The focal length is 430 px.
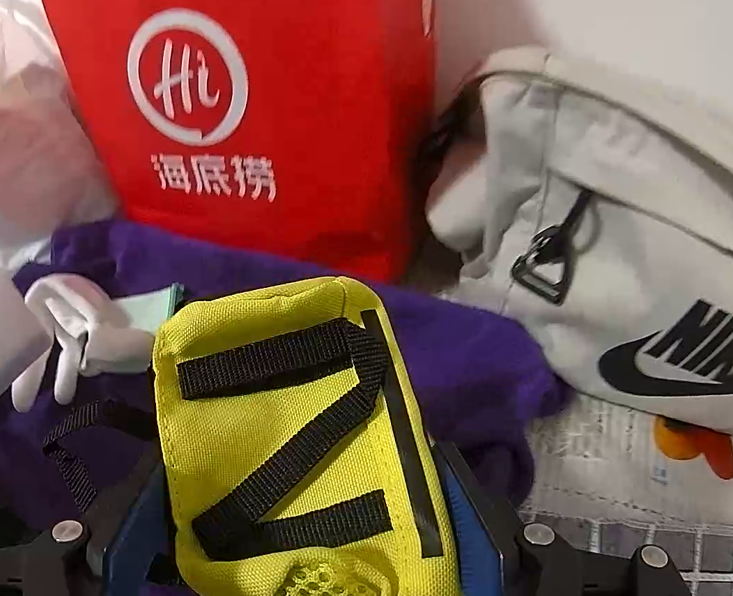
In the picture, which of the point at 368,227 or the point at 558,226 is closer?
the point at 558,226

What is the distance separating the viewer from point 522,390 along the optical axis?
7.81 inches

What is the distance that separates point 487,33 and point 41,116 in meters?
0.346

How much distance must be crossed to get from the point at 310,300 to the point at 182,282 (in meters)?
0.214

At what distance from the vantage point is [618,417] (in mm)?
231

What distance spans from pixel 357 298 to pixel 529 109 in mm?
141

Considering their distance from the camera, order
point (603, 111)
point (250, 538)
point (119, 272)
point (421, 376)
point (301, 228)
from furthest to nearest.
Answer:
1. point (119, 272)
2. point (301, 228)
3. point (421, 376)
4. point (603, 111)
5. point (250, 538)

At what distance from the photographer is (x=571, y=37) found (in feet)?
0.756

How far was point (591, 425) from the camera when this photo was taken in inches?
8.99

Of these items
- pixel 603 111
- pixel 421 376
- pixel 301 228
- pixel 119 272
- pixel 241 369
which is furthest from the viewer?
pixel 119 272

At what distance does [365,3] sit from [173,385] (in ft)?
0.560

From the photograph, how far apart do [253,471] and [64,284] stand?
0.236m

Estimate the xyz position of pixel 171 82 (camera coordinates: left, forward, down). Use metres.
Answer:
(0.106, 0.205, -0.127)

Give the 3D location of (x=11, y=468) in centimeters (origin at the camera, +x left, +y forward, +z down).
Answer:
(19.8, 16.6, 9.4)

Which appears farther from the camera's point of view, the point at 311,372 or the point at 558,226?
the point at 558,226

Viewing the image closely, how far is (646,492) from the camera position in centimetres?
19.5

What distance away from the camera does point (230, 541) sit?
0.081m

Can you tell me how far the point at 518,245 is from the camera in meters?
0.222

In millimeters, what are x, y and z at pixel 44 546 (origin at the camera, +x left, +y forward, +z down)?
(57, 51, 44)

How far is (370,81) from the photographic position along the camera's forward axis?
18.5 cm

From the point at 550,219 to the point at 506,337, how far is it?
67mm

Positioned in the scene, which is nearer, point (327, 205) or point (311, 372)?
point (311, 372)

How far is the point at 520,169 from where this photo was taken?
207 mm
